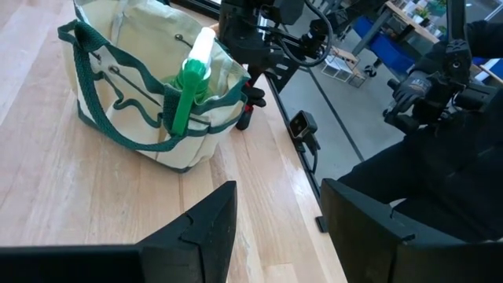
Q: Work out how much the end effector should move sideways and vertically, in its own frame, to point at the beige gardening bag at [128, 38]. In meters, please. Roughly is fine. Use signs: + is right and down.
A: -0.17, -0.07
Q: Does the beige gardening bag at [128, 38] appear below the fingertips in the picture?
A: no
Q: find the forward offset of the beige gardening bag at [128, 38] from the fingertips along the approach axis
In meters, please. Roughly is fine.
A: 0.26
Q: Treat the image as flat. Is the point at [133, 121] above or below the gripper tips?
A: above
